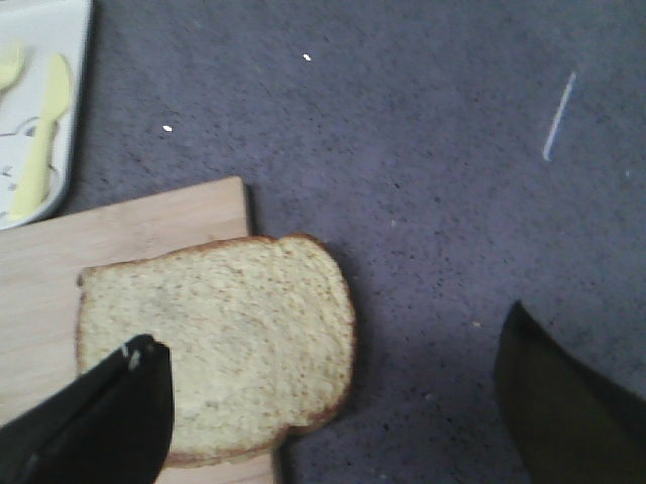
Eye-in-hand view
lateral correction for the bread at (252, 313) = Left
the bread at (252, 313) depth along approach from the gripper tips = 127 millimeters
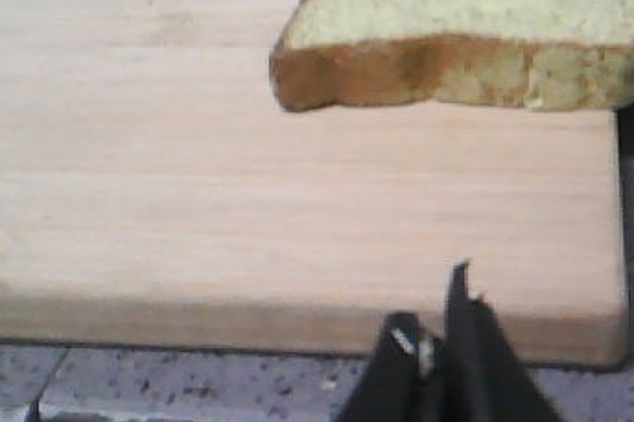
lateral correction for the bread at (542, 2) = Right
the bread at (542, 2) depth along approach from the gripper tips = 157 millimeters
